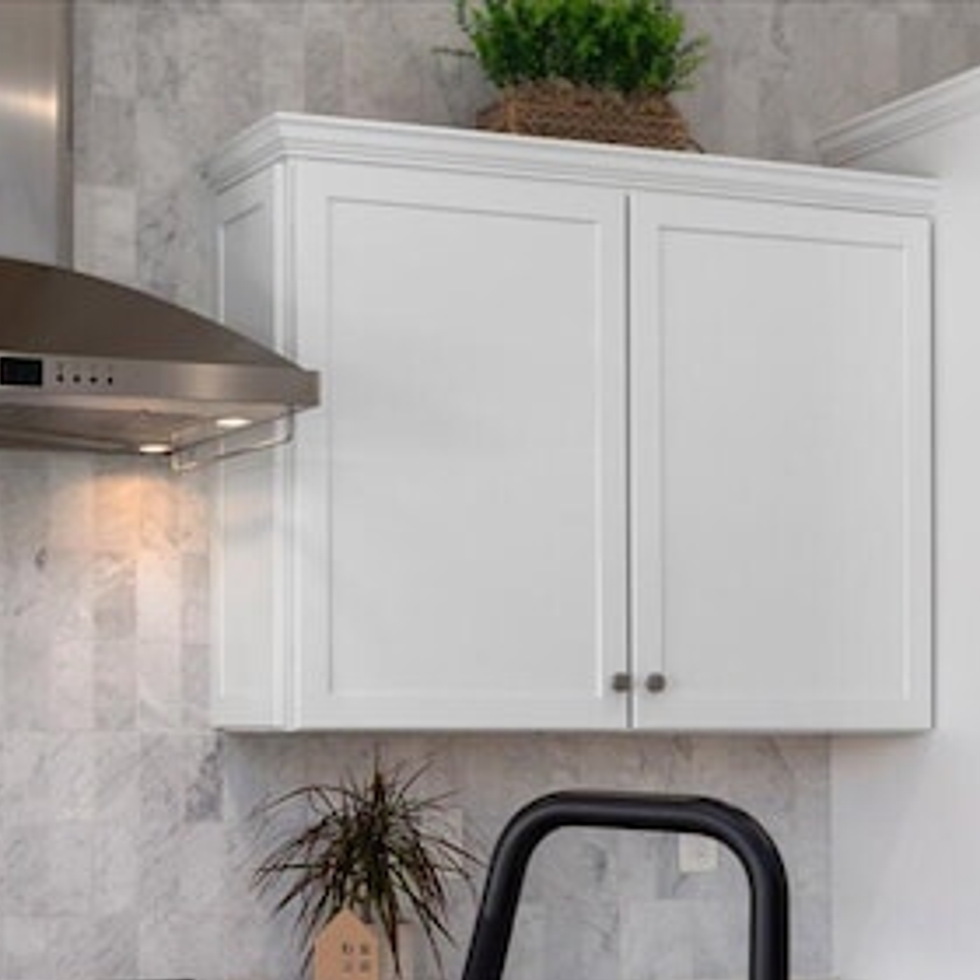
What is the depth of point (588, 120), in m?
4.000
